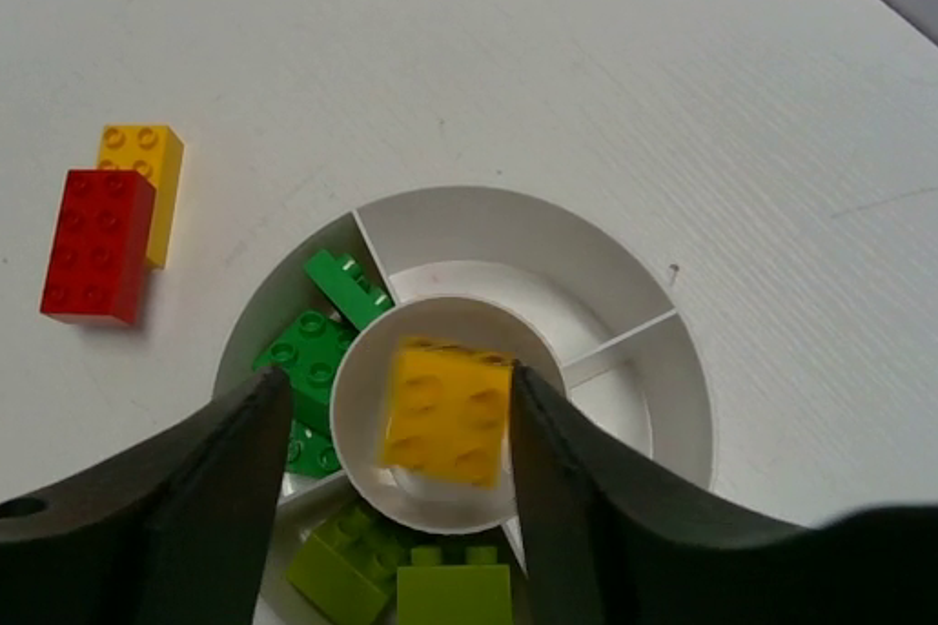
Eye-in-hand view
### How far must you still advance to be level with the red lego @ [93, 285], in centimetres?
10.3

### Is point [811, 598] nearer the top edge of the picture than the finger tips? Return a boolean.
False

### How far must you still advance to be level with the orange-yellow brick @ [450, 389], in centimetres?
1.4

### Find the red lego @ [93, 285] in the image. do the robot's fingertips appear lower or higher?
Lower

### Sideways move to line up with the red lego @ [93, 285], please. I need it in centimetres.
12.9 to the left

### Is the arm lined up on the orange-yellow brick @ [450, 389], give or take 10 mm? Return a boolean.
False

